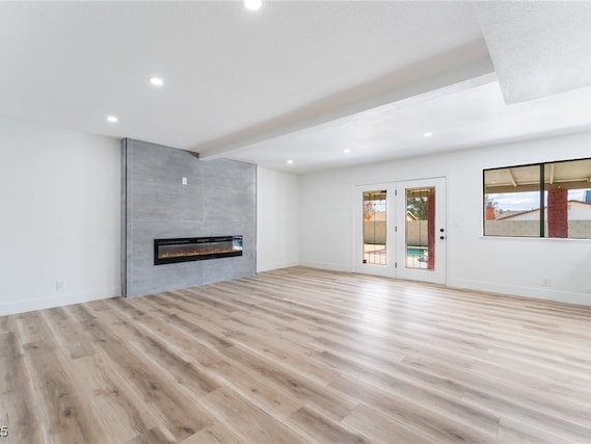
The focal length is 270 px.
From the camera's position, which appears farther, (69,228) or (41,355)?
(69,228)

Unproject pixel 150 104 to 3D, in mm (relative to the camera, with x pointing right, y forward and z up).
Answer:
(-1709, 3074, 1371)

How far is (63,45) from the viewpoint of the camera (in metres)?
1.99

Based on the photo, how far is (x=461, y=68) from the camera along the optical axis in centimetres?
239

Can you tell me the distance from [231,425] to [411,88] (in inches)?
122

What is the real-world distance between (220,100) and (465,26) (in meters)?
2.29

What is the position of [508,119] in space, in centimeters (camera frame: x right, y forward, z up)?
(275, 367, 133)

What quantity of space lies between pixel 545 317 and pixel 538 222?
181 cm

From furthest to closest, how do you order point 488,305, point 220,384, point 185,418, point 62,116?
point 488,305 → point 62,116 → point 220,384 → point 185,418

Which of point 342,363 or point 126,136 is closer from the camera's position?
point 342,363

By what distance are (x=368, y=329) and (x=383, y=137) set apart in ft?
9.53

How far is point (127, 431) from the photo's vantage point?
1.51 meters

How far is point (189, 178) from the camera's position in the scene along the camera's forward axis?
16.8ft

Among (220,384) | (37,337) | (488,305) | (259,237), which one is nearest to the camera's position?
(220,384)

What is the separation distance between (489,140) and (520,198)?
3.74 feet

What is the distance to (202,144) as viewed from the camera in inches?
185

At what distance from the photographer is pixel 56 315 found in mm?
3366

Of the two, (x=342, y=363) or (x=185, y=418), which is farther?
(x=342, y=363)

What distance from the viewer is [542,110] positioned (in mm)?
3428

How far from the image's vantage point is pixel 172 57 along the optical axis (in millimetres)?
2202

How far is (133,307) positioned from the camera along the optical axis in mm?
3779

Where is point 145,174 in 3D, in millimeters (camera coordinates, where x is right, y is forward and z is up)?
(-2567, 4485, 815)

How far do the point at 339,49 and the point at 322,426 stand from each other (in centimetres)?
263
